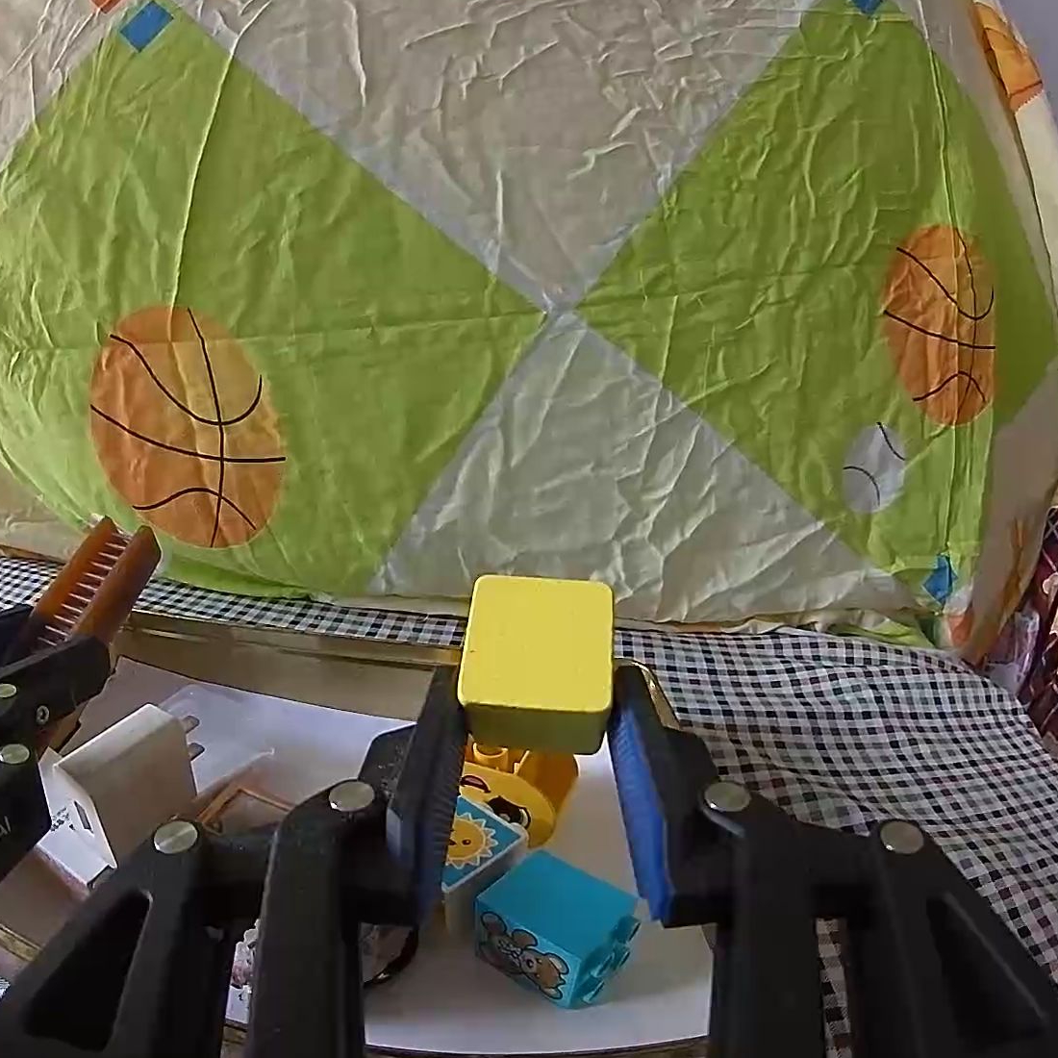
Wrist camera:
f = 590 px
With respect to the image's vertical axis, is the yellow wooden cube at 534,686 displaced down or up from the blue bear brick at 561,929?
(A) up
(B) down
(A) up
is the yellow wooden cube at 534,686 less than 4.8cm across
(A) Yes
(B) No
(A) Yes
Looking through the camera, how would the yellow toy at 523,786 have to move, left/right, up/down and forward/back, to end up at the blue bear brick at 561,929?
(A) right by 1.1cm, then down by 2.3cm, then back by 5.4cm
(B) right by 1.1cm, then up by 2.3cm, then back by 5.4cm
(A) right by 1.1cm, then down by 2.3cm, then back by 5.4cm
The yellow wooden cube at 534,686 is fixed. To meet it, should the yellow toy go farther from the camera or closer to the camera? Choose one of those two.
(A) farther
(B) closer
(B) closer
